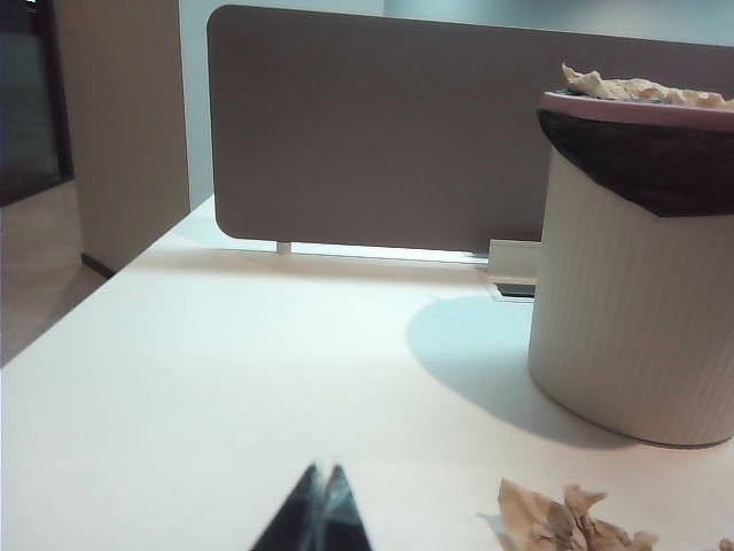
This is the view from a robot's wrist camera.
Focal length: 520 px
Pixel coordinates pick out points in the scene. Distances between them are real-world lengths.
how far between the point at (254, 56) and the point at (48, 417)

approx. 50.9 cm

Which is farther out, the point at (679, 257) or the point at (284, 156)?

the point at (284, 156)

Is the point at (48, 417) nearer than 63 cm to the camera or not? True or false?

true

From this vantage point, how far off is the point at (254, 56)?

approx. 70.2 cm

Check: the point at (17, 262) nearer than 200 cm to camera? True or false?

false

